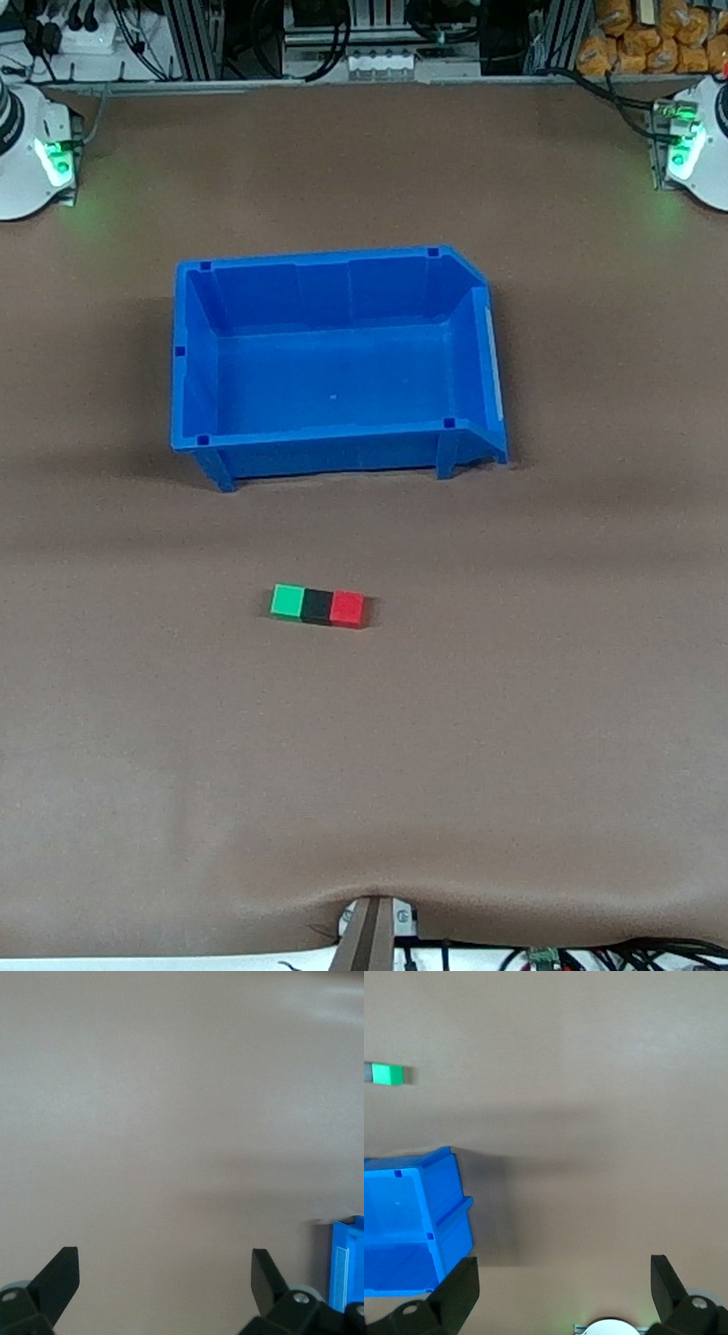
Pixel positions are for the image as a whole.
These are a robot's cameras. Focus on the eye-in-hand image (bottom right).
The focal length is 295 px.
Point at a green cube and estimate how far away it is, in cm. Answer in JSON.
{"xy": [387, 1074], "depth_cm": 54.0}
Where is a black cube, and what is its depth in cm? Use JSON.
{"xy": [364, 1071], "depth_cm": 54.3}
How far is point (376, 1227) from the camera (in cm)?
68.6
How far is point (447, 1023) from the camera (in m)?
0.54
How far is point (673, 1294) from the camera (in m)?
0.11
